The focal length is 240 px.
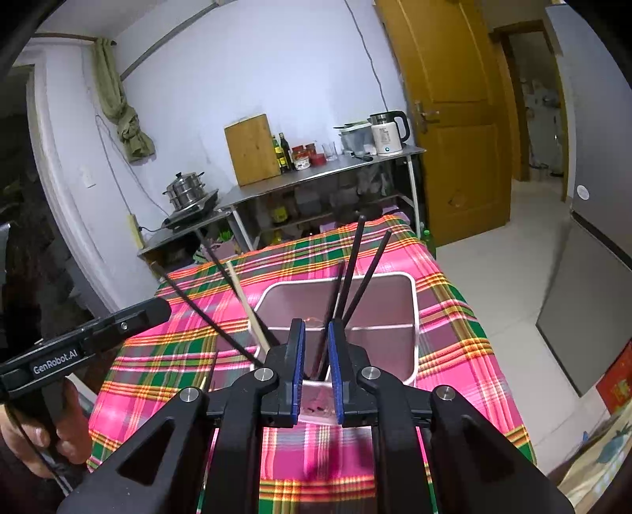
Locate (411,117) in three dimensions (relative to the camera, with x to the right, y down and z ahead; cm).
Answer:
(57.7, -87.1, 115.4)

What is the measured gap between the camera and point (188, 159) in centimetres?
146.8

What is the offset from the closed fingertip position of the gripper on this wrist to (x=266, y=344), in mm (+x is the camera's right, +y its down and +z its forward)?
(-47, 40, 96)

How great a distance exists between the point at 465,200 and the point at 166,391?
1.787m

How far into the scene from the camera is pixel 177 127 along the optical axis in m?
1.331

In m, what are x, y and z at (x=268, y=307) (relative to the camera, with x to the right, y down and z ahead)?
(-0.047, 0.044, 0.248)

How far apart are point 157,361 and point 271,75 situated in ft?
5.459

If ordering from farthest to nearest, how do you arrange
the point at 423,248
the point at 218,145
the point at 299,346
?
the point at 218,145
the point at 423,248
the point at 299,346

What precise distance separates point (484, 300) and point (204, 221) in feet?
5.252

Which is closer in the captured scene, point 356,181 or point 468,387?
point 468,387

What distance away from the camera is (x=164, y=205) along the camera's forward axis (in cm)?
157.4

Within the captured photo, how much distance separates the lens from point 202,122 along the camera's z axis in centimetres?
134.5

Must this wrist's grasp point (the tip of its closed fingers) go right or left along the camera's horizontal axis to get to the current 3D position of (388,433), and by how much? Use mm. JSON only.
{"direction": "right", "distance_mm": 19}

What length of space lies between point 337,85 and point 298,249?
1.343 meters

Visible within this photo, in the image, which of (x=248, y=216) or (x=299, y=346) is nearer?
(x=299, y=346)

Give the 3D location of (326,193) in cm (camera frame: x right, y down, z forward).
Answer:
(8.6, -48.3, 157.6)

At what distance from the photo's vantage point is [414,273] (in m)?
0.397

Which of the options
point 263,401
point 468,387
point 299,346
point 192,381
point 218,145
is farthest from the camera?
point 218,145

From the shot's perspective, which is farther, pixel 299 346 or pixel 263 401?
pixel 299 346

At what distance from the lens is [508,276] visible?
1.132m

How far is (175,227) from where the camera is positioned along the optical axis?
4.285 ft

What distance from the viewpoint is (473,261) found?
1.346 meters

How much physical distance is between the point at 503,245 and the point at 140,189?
8.579 feet

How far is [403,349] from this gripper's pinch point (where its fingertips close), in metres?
0.108

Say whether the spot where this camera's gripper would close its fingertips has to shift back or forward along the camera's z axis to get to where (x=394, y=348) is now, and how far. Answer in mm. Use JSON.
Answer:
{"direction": "forward", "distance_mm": 68}

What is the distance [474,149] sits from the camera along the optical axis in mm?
1191

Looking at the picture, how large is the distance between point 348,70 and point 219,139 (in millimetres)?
998
